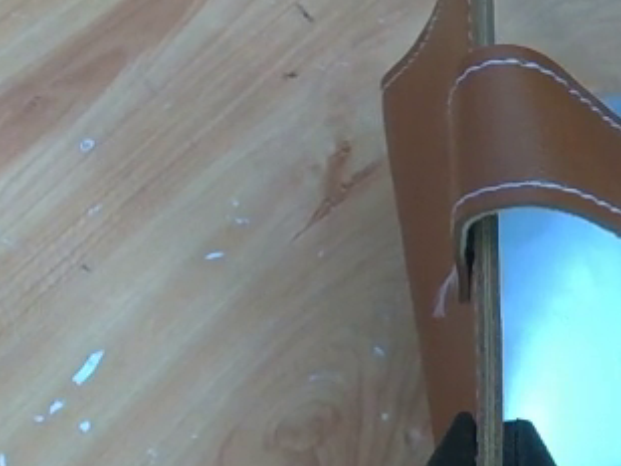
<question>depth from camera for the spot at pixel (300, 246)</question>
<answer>Its depth is about 8.7 inches.</answer>
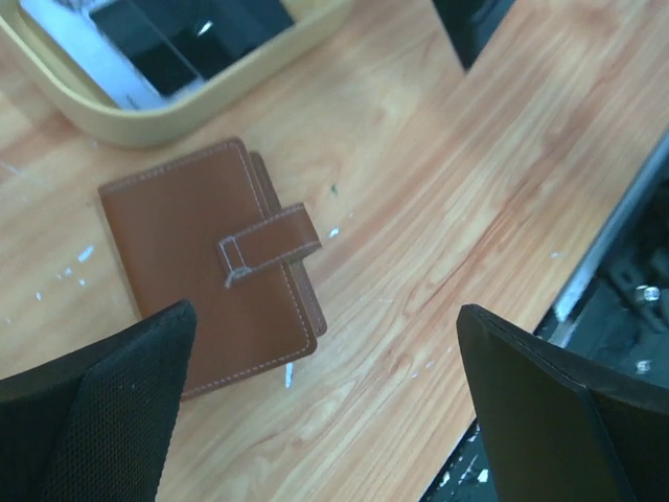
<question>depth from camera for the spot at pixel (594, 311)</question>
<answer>Its depth is about 12.6 inches.</answer>
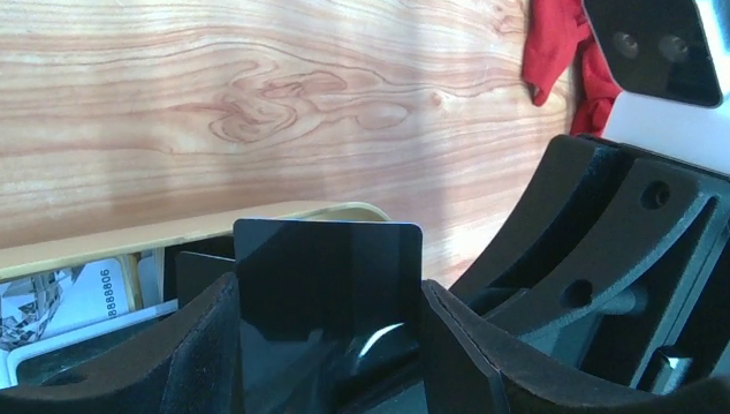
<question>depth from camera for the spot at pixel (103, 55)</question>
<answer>Its depth is about 6.5 inches.</answer>
